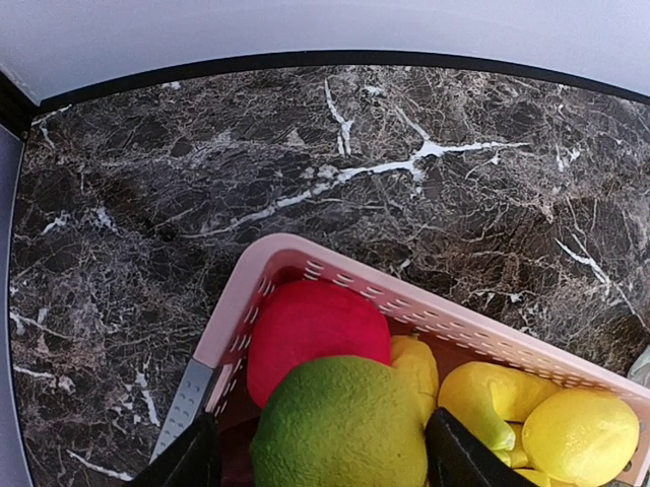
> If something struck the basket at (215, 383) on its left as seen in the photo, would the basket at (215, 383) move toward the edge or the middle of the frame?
the middle
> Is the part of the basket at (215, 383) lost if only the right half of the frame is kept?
yes
